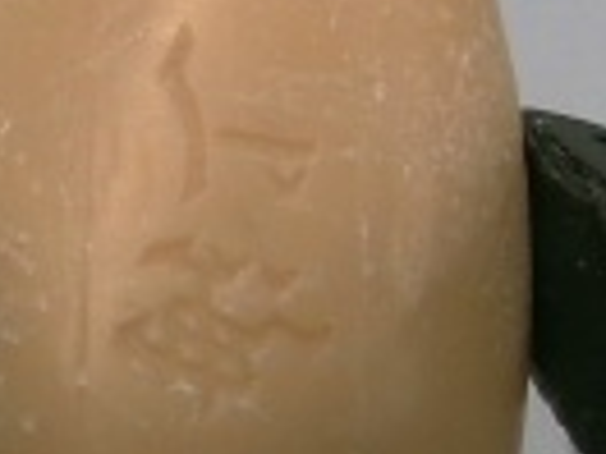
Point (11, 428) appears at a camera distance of 8.1 cm.
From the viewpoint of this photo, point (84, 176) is 8.2 cm away.
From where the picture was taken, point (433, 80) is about 9.2 cm away.
